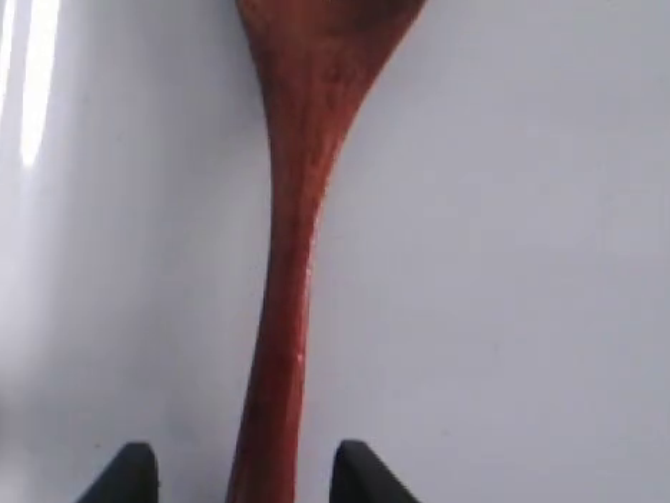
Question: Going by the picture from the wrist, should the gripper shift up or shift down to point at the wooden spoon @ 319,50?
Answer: It's up.

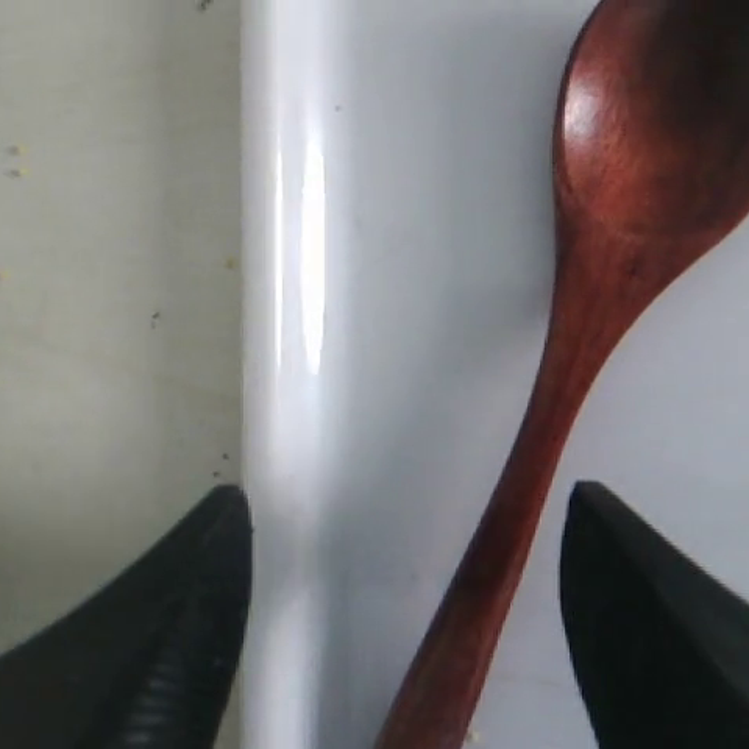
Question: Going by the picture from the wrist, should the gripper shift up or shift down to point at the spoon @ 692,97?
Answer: It's up.

